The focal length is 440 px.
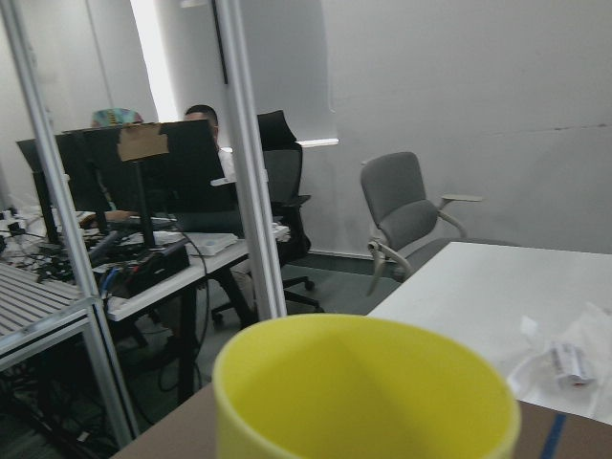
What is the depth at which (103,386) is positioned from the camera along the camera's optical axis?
1.122 m

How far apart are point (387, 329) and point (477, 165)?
230.9 centimetres

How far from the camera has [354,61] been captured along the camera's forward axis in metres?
2.522

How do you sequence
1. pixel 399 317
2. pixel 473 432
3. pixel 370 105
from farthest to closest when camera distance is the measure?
pixel 370 105 → pixel 399 317 → pixel 473 432

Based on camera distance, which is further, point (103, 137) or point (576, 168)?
point (576, 168)

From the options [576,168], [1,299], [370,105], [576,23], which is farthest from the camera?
[370,105]

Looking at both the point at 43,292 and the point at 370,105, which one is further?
the point at 370,105

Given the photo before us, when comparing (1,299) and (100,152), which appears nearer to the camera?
(1,299)

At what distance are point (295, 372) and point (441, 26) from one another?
2.372 meters

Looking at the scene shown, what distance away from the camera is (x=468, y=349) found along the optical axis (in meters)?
0.123

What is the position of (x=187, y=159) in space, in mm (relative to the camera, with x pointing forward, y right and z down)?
(1434, -382, -235)

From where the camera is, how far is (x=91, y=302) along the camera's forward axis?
1.068 m

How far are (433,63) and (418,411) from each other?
2.374 m

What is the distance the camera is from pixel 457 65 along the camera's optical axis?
217.5 centimetres

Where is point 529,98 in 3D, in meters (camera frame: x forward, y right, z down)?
(2.039, 1.023, -0.612)

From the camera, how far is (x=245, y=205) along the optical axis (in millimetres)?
649

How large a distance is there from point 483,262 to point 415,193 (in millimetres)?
1026

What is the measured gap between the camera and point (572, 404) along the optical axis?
58.0 cm

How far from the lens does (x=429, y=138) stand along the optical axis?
7.749 feet

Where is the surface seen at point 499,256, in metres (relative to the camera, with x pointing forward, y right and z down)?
(1.075, 0.467, 0.060)

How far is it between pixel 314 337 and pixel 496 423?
0.193 feet

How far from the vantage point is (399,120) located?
2.441 metres

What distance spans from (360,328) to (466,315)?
0.768 metres
